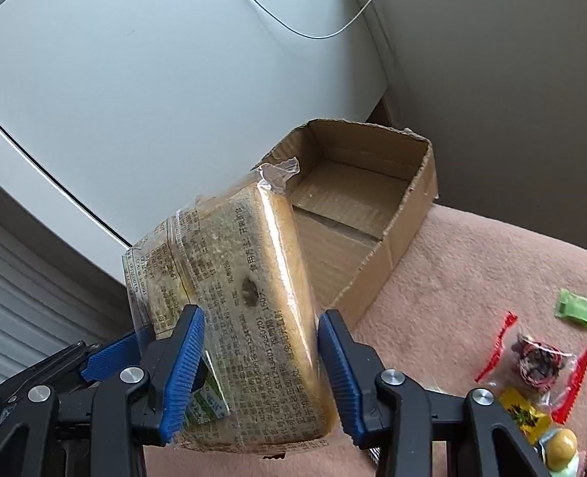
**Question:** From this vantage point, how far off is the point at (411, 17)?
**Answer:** approximately 483 millimetres

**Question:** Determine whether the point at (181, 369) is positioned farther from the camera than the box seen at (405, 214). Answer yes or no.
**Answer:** no

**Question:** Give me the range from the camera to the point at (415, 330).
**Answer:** approximately 234 millimetres

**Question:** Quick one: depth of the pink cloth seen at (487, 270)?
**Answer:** approximately 233 millimetres

